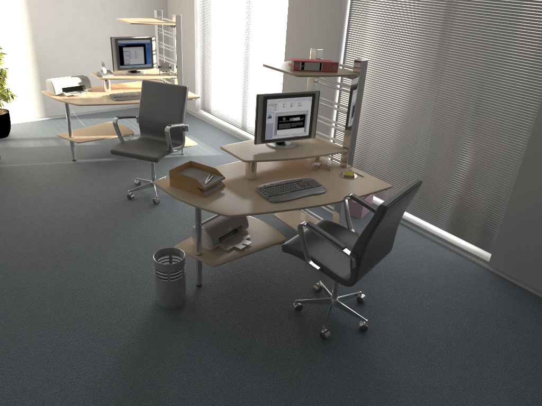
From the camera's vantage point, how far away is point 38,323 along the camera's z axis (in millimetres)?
3010

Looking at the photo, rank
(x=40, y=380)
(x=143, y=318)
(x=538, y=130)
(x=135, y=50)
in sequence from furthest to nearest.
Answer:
(x=135, y=50)
(x=538, y=130)
(x=143, y=318)
(x=40, y=380)

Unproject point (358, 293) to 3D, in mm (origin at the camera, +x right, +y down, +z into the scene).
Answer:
(626, 649, 3356)

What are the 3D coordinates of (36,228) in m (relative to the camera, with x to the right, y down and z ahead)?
(-2.01, 0.22, 4.02)

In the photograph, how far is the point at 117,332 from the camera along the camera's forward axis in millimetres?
2977

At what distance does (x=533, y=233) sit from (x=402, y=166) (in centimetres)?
130

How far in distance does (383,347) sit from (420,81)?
2.32m

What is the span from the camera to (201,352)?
287 centimetres

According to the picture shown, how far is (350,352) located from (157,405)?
119 cm

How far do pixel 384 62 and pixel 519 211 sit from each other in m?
1.76

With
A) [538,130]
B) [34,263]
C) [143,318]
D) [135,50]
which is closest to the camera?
[143,318]

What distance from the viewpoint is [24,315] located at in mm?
3067

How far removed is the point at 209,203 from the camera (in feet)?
9.98

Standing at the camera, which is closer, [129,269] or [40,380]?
[40,380]

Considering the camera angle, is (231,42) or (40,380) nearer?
(40,380)

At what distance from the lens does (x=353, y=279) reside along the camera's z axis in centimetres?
274

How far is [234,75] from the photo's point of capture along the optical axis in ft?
20.5

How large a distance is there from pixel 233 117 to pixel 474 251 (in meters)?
3.71

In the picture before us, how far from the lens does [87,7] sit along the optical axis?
252 inches

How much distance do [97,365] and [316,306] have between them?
1470 mm

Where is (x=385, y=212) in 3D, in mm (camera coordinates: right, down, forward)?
(603, 52, 2472)

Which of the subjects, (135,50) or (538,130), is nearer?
(538,130)

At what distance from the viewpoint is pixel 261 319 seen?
125 inches
